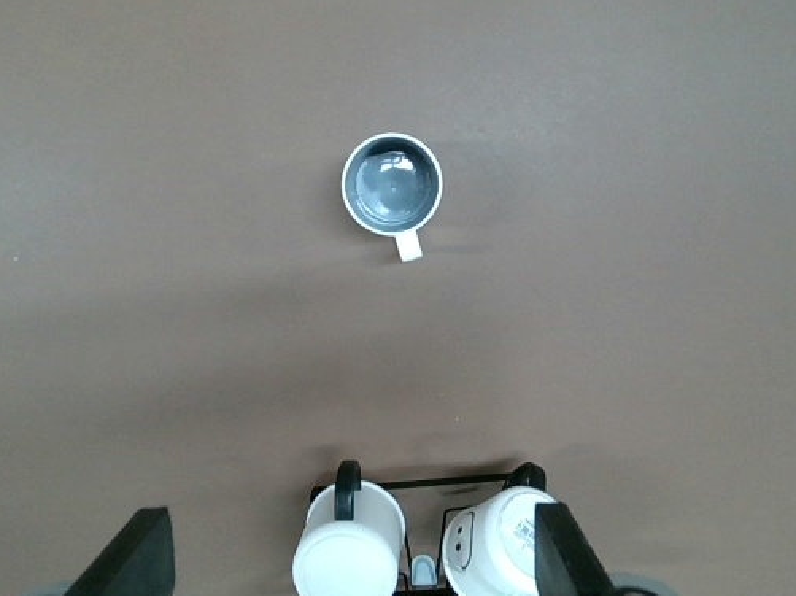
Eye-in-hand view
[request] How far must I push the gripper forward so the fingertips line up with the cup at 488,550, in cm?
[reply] About 30.8 centimeters.
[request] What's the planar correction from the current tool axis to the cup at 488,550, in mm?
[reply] The gripper should go 89 millimeters to the right and 185 millimeters down.
